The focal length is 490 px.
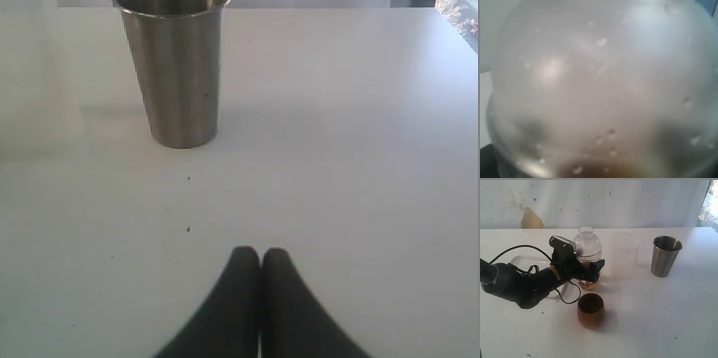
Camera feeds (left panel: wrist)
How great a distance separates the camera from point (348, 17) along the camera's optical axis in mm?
690

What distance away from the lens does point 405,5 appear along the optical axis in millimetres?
805

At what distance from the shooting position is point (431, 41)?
61.6 centimetres

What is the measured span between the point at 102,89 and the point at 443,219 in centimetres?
36.2

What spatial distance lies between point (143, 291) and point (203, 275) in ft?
0.126

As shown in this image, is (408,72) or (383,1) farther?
(383,1)

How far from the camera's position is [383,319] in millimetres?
286

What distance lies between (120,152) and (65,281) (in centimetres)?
14.3

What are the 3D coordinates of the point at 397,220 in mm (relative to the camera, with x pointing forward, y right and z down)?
(353, 115, 30)

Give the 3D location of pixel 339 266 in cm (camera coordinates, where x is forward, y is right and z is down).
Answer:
(32.0, 6.6, 5.7)

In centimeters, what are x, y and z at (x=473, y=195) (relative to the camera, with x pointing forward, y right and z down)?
(37.3, 18.0, 1.3)

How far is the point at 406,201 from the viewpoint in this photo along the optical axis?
369 millimetres

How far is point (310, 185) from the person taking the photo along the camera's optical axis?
387 millimetres

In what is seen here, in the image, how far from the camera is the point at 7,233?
35.3cm

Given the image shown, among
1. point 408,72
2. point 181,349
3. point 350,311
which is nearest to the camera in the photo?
point 181,349

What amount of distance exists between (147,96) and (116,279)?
160mm

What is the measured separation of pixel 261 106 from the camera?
1.607 feet

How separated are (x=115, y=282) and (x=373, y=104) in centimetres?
31.0

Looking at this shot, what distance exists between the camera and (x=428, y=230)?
0.344 metres

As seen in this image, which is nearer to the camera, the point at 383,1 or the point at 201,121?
the point at 201,121

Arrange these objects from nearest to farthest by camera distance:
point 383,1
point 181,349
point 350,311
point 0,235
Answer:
1. point 181,349
2. point 350,311
3. point 0,235
4. point 383,1

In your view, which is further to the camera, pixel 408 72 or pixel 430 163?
pixel 408 72

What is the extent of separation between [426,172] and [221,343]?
1.173ft
